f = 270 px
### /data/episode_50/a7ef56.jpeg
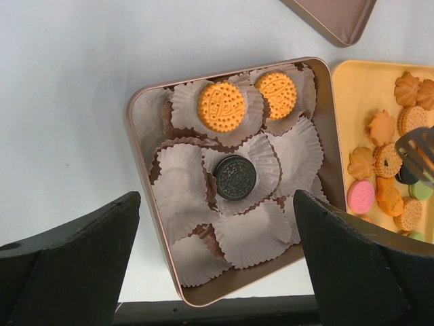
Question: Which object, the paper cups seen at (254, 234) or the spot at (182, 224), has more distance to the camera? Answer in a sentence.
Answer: I'd go with the paper cups seen at (254, 234).

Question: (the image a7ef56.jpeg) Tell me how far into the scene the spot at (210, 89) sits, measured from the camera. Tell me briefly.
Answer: 0.24m, roughly.

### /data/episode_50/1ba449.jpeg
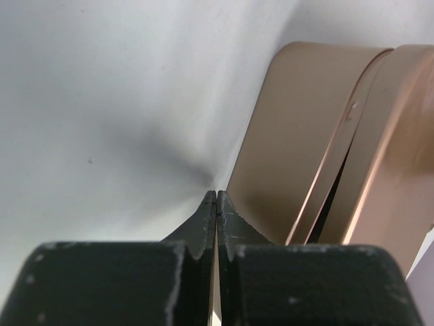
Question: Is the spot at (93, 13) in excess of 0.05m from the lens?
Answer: Yes.

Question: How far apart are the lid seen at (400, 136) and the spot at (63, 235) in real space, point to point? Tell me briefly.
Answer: Roughly 0.15m.

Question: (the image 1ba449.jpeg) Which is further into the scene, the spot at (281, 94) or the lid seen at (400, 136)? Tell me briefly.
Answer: Probably the spot at (281, 94).

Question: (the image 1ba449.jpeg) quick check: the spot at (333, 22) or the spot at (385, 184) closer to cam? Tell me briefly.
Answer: The spot at (385, 184), it seems.

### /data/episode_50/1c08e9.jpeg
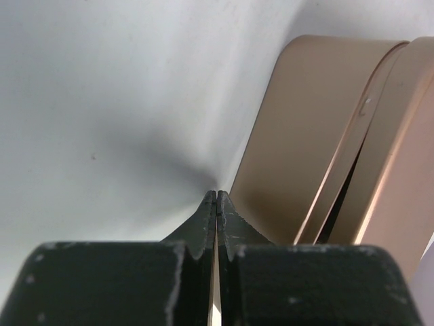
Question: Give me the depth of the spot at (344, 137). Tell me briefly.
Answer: Somewhere near 0.11m.

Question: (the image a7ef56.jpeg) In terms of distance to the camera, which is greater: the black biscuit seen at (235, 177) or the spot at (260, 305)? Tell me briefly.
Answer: Probably the spot at (260, 305).

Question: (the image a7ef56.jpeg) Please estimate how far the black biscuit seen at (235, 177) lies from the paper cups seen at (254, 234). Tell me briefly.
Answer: Roughly 0.07m in a straight line.

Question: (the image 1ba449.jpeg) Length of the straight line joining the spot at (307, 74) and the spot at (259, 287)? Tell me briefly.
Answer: Looks like 0.12m.

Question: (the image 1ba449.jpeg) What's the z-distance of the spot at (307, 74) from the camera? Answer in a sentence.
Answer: I'd estimate 0.13m.

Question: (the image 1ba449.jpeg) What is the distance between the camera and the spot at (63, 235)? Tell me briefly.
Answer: About 0.12m from the camera.

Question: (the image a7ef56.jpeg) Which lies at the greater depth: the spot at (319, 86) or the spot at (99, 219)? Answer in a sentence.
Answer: It would be the spot at (319, 86).

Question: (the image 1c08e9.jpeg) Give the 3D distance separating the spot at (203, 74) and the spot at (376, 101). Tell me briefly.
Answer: Somewhere around 0.07m.

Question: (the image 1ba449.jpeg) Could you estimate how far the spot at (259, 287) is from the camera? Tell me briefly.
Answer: Estimated at 0.03m.

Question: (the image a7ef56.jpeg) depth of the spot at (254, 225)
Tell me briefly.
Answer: Roughly 0.29m.

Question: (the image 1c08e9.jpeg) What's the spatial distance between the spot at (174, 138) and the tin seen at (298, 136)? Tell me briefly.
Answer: Estimated: 0.06m.

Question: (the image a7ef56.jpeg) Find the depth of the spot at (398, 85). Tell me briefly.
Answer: Looks like 0.35m.

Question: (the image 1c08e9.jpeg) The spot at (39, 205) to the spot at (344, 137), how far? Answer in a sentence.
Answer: I get 0.13m.

